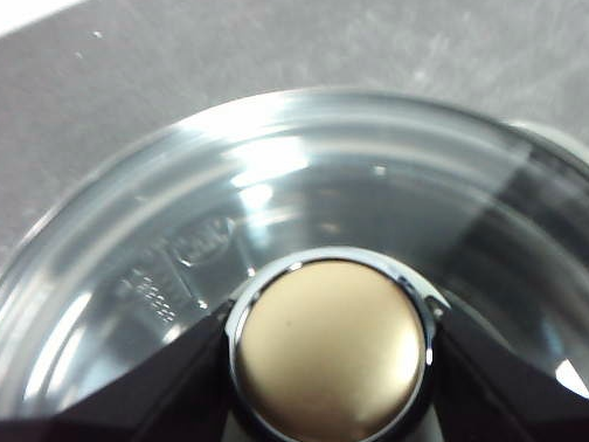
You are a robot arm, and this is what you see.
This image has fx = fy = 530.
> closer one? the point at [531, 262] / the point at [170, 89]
The point at [531, 262]
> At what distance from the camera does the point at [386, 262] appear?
Approximately 11.0 centimetres
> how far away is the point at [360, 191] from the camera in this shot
Approximately 19.3 centimetres
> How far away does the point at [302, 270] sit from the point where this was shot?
Approximately 11.0 centimetres
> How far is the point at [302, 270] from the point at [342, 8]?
Approximately 43.5 centimetres
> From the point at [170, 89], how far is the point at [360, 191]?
Approximately 30.4 centimetres
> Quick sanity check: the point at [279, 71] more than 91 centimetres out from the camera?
No
